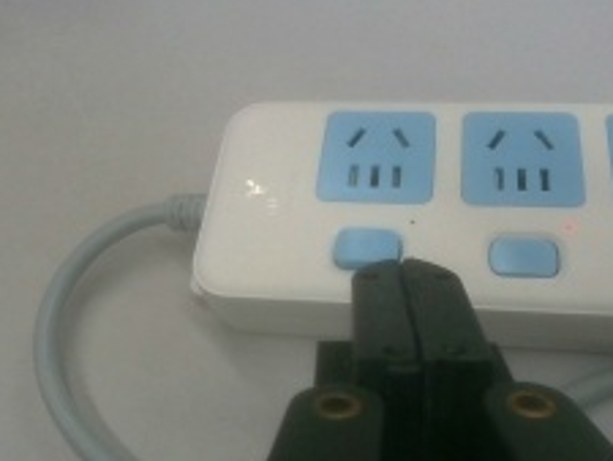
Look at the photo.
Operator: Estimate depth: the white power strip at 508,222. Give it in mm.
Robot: 159 mm.
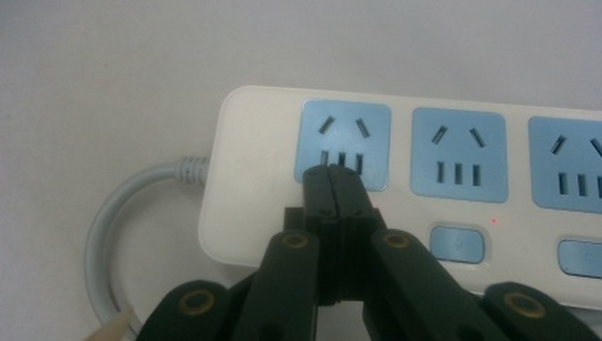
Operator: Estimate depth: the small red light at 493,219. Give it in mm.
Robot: 105 mm.
